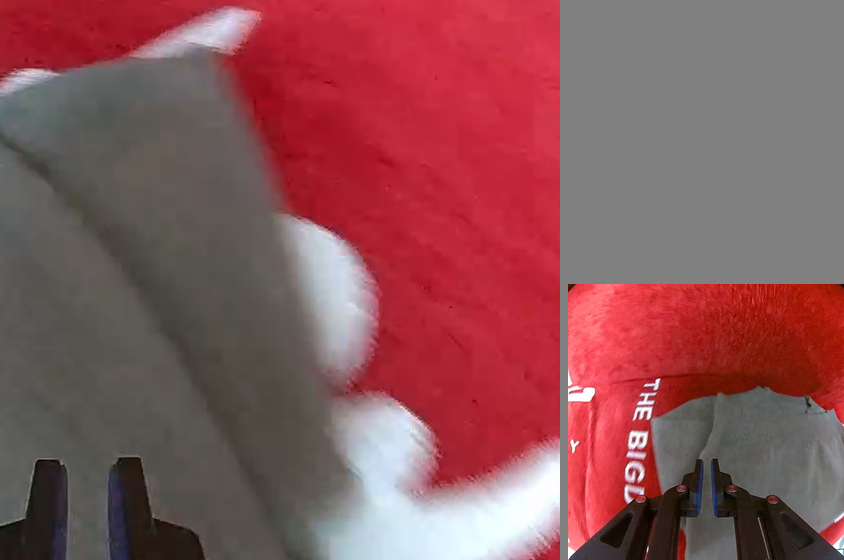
- Let me know the depth of the spot at pixel <555, 359>.
A: 0.083m
B: 0.739m
C: 0.357m
D: 0.172m
- D: 0.172m
- Which is closer to where the photo was taken from, the spot at pixel <378, 409> or the spot at pixel <327, 69>?
A: the spot at pixel <327, 69>
B: the spot at pixel <378, 409>
- B: the spot at pixel <378, 409>
- How far are the spot at pixel <534, 184> and the spot at pixel <327, 69> from each other?
A: 0.025m
B: 0.014m
C: 0.045m
D: 0.082m
- D: 0.082m
- Has the spot at pixel <534, 184> got more than 0.1m of space between it and the camera?
A: Yes
B: No
- A: Yes
- Depth estimate for the spot at pixel <62, 196>, please.
A: 0.205m
B: 0.353m
- A: 0.205m
- please estimate depth for the spot at pixel <5, 175>
A: 0.359m
B: 0.209m
- B: 0.209m
- Estimate the camera's range to the spot at pixel <459, 313>.
A: 0.341m
B: 0.179m
- B: 0.179m
